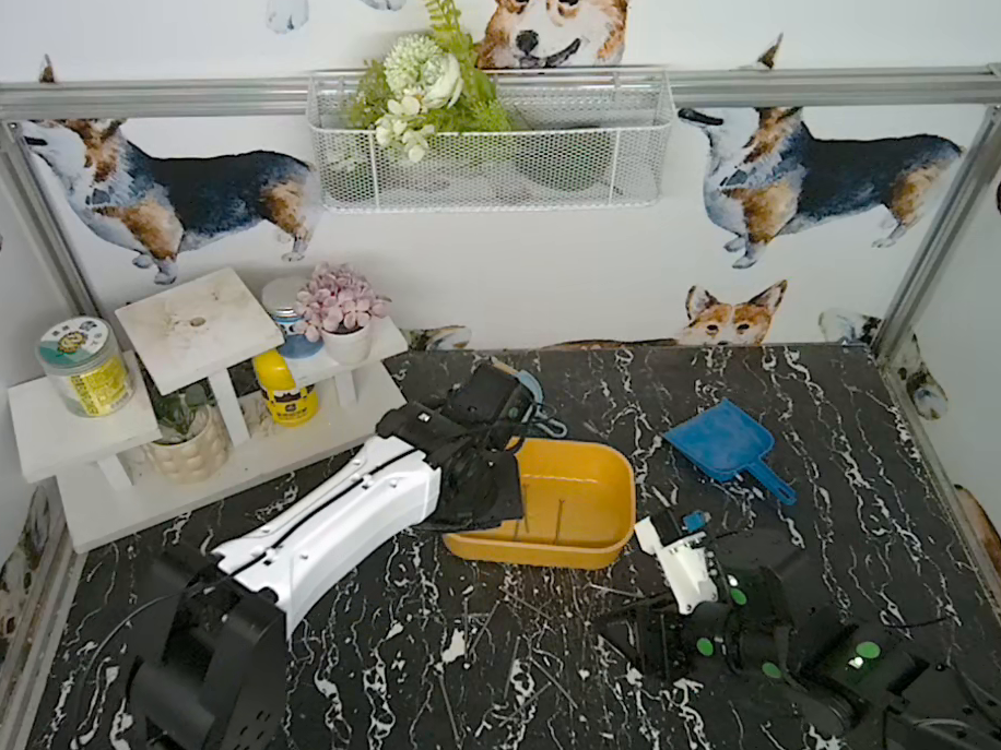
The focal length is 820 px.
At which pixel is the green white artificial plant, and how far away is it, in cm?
(422, 87), 80.4 cm
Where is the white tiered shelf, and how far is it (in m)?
(207, 409), 1.050 m
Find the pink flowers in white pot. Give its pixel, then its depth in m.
(336, 308), 0.929 m
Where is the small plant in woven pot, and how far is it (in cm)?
(190, 448), 102.3 cm
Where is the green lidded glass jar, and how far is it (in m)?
(82, 355), 0.899 m
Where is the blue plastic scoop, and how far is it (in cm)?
(727, 441), 113.5 cm
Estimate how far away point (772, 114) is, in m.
1.00
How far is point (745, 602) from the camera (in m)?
0.63
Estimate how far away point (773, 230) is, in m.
1.13
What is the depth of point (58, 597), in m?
1.01
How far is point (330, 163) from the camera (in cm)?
88.9
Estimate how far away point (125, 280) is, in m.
1.15
